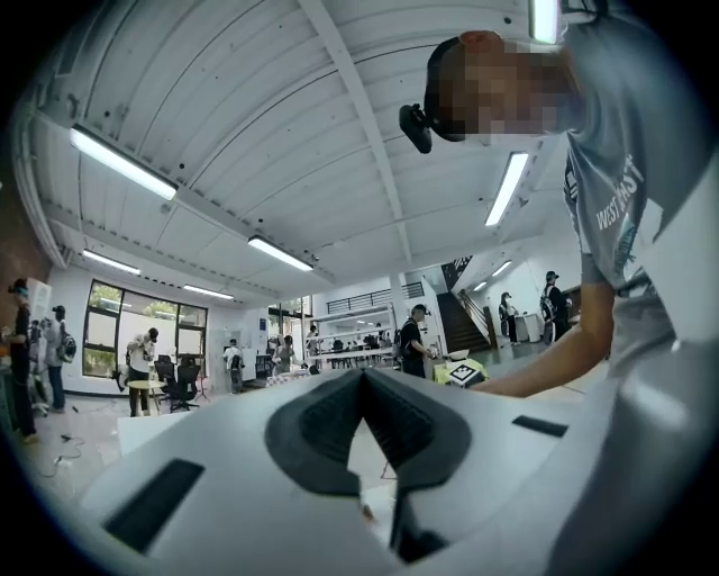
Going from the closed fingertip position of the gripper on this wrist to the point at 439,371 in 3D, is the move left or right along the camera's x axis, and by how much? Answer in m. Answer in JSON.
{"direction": "right", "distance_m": 0.983}

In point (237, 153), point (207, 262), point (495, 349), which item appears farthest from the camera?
point (495, 349)

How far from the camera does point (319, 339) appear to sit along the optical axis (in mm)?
3098

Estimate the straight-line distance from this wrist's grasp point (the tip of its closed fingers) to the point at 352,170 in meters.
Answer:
1.634

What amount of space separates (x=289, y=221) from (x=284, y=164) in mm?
738

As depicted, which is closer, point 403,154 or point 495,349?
point 403,154

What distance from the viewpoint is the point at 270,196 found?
1422 millimetres

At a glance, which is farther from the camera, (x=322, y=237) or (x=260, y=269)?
(x=260, y=269)

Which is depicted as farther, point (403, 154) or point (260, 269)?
point (260, 269)

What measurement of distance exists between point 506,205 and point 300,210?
2188mm

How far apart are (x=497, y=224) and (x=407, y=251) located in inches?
64.04

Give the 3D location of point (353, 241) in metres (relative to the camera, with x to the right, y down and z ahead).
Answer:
(-0.103, -0.695, 2.434)

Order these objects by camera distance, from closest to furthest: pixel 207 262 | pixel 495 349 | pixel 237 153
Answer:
pixel 237 153 → pixel 207 262 → pixel 495 349

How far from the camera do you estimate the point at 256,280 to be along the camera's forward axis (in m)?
3.223

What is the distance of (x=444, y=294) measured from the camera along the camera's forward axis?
12.801 feet

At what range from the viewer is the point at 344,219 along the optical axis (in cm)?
196.6

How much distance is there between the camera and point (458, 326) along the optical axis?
3581mm

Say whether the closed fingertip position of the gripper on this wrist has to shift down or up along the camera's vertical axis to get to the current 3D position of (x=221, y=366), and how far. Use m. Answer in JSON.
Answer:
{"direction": "down", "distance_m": 1.842}

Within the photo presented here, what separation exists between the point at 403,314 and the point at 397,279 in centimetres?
65.9

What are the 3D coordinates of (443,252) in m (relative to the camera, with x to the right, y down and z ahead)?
(1.529, -0.664, 2.910)

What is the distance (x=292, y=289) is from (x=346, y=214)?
8.062 feet

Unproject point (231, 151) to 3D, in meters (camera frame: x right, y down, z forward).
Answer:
(-1.003, -1.074, 0.912)

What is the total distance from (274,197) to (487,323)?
4557 mm

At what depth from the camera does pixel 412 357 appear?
2.125 m

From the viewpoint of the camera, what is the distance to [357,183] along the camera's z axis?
1.474m

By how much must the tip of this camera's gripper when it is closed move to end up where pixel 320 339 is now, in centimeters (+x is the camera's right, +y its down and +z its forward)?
(-76.1, 91.2, 299.1)

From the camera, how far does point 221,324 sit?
3496 mm
